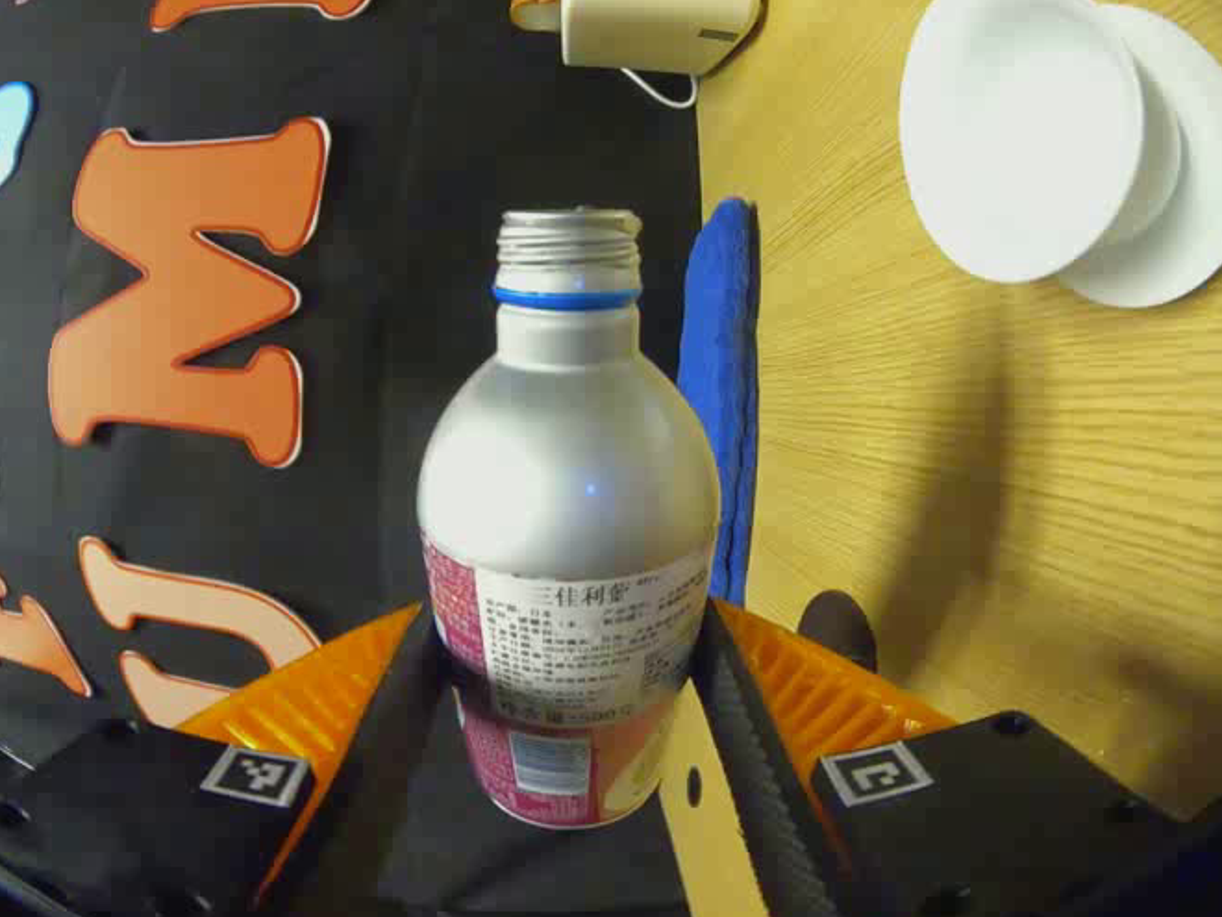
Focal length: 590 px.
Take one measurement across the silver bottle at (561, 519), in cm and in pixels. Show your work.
Physical span ≈ 5.5 cm
Edge pixels: (417, 519), (715, 519)
Apparent span = 715 − 417 = 298 px
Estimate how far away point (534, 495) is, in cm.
9.5
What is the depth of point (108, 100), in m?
0.487
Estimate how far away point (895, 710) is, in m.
0.080
